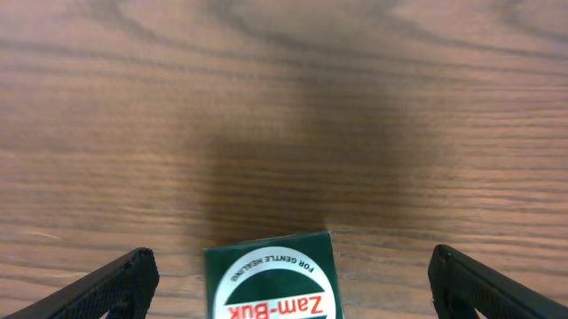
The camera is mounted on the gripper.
### I want to know how far pixel (532, 207) is from the camera. Measure in metres. No need to be exact.
0.17

### distance from camera to pixel (235, 50) (metres)? No need to be exact.
0.20

### How far is pixel (24, 285) from me, looking through this camera (metres)? No need to be exact.
0.16

### What distance separates pixel (106, 181) from the camera (metres)? No need to be exact.
0.18

### Depth of pixel (2, 70) from the viewer (metres)? No need to be exact.
0.20

### I'd like the distance from the camera to pixel (4, 83). Measure in metres. No need to be exact.
0.20

